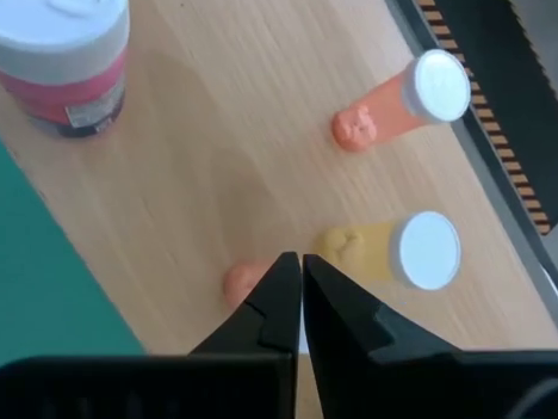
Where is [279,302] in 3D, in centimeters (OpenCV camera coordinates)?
(0.0, 1.8, 7.5)

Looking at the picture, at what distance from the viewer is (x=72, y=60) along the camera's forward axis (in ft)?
0.281

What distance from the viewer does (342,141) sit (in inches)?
7.42

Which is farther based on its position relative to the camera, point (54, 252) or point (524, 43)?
point (524, 43)

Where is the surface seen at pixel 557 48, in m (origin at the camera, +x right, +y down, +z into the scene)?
(1.249, -0.722, 1.756)

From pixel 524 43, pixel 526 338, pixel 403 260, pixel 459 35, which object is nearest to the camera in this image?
pixel 403 260

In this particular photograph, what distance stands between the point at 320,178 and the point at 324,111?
0.109ft

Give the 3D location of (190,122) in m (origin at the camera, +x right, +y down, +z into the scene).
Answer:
(-0.038, -0.037, 0.166)

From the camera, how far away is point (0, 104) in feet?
0.463

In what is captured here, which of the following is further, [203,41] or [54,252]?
[203,41]

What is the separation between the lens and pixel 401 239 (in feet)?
0.414

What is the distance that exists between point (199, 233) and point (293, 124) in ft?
0.220

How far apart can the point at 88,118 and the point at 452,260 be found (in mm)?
131

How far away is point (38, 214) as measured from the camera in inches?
5.69

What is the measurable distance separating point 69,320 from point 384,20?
207 millimetres

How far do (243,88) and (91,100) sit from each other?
78mm

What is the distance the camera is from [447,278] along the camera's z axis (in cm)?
13.2

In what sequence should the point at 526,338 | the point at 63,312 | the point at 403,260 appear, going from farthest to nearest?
the point at 526,338 → the point at 63,312 → the point at 403,260

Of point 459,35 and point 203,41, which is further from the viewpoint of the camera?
point 459,35

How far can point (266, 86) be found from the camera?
180mm

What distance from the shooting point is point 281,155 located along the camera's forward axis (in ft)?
0.590

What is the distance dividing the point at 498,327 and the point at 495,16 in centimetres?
183.9

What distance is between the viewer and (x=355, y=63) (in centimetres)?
19.9
